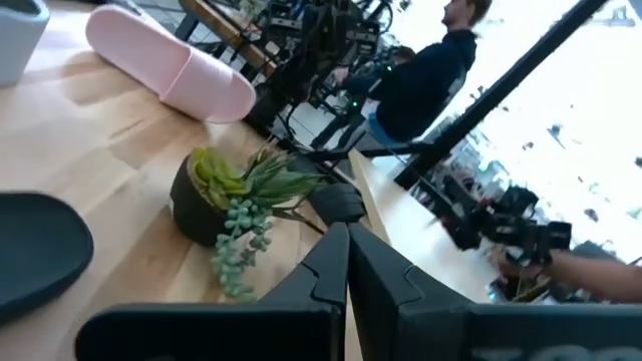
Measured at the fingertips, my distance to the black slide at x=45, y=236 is 20.5 cm.
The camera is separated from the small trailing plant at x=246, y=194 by 32.7 cm.
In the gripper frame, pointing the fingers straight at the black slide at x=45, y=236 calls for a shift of 18.4 cm to the left and 4.4 cm down.
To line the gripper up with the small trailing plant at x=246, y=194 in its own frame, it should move 8.8 cm to the left and 6.7 cm down.
